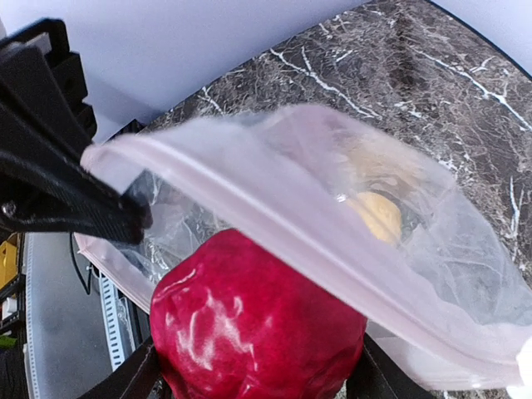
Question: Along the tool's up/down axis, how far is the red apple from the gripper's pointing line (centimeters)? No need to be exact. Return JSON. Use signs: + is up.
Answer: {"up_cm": 4}

